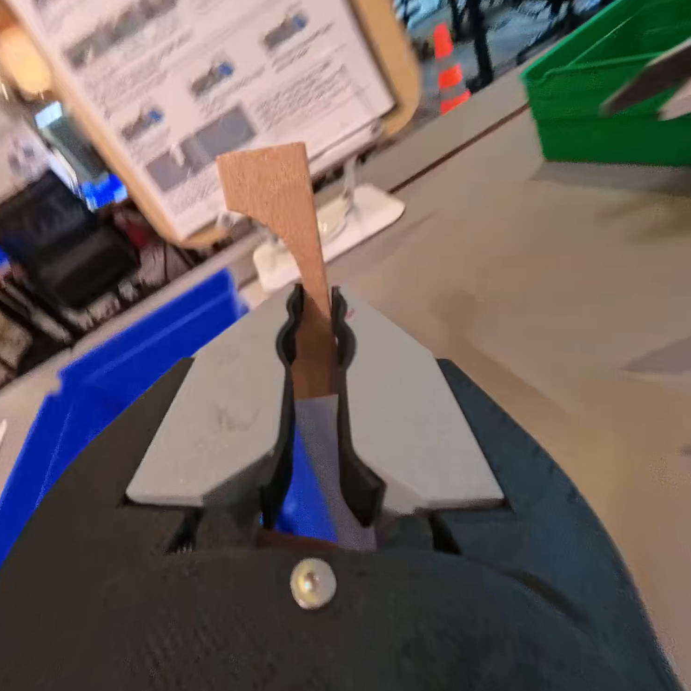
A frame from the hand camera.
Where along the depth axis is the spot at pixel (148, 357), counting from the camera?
The distance from the camera to the spot at pixel (148, 357) is 0.393 m.

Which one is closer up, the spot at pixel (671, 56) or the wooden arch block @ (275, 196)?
In this photo, of the spot at pixel (671, 56) and the wooden arch block @ (275, 196), the one closer to the camera is the wooden arch block @ (275, 196).

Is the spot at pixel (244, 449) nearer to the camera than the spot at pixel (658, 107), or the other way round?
When the spot at pixel (658, 107) and the spot at pixel (244, 449) are compared by distance to the camera, the closer is the spot at pixel (244, 449).

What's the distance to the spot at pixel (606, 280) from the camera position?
Measured from the camera, the spot at pixel (606, 280) is 0.308 m away.

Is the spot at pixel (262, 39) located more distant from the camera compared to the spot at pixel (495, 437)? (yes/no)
Yes

